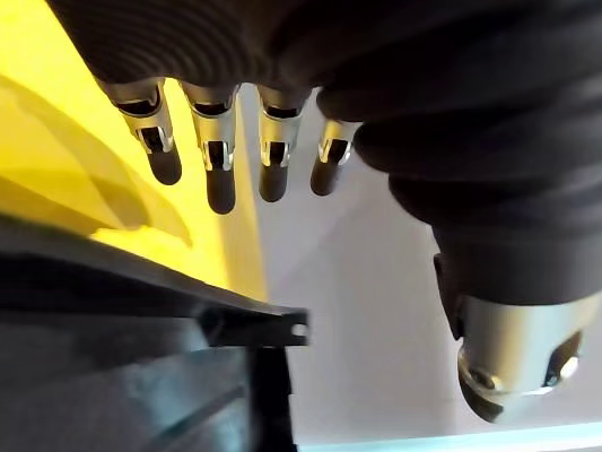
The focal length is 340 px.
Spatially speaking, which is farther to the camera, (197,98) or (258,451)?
(258,451)

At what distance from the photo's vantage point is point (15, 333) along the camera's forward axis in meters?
0.07

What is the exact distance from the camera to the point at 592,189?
68 millimetres

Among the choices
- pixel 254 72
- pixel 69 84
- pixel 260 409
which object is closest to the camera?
pixel 254 72

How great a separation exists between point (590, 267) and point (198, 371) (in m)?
0.13

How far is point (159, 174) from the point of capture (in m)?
0.15

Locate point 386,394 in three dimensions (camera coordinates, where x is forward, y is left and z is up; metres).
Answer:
(0.628, -0.161, -0.318)

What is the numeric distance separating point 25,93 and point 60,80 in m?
0.02

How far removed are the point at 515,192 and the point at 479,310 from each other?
52 mm

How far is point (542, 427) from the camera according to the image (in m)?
0.61

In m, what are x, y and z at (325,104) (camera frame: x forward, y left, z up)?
(0.074, -0.005, 0.026)

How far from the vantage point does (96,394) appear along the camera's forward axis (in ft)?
0.24

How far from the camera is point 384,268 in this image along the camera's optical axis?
686mm

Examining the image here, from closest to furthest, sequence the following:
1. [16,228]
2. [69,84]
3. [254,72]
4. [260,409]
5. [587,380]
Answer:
[16,228], [254,72], [69,84], [260,409], [587,380]

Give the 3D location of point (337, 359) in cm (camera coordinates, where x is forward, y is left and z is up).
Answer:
(65.1, -7.0, -26.2)

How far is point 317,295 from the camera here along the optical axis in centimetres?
68.5

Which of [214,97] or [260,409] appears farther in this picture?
[260,409]

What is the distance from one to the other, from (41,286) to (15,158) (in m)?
0.06

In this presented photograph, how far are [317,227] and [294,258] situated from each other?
0.08 metres

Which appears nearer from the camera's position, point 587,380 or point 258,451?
point 258,451

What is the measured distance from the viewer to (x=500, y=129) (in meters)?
0.06

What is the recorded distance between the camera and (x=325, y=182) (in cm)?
18.9
